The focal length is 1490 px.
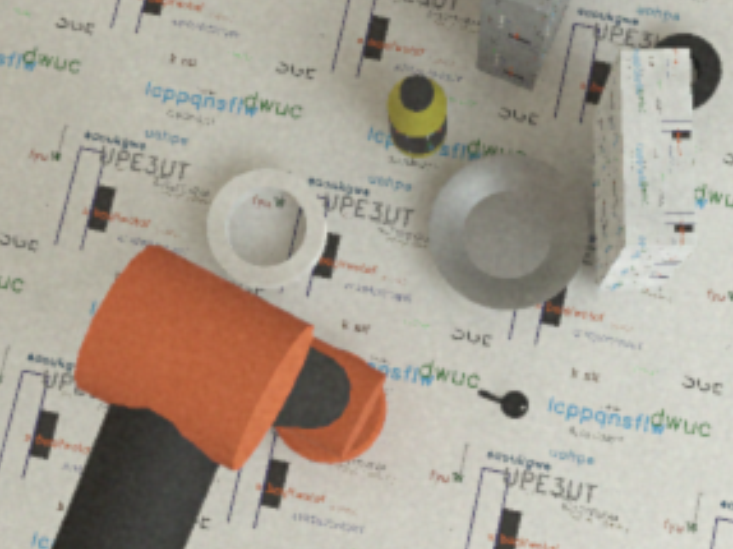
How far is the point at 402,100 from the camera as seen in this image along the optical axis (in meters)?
1.299

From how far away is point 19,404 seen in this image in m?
1.395

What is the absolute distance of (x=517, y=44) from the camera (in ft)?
4.322

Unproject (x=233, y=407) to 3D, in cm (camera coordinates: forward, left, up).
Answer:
(68.1, 6.0, -6.0)

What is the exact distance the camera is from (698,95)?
1.398 metres

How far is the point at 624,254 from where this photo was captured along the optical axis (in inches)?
47.83

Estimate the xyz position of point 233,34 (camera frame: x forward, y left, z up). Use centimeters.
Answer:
(144.9, 12.7, 23.1)

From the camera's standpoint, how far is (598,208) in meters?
1.369

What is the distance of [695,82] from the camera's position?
140.0 centimetres

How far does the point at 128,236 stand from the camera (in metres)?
1.418

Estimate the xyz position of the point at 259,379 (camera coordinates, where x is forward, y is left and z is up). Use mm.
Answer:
(681, 49, -48)

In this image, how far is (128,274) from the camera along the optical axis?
69.6 centimetres
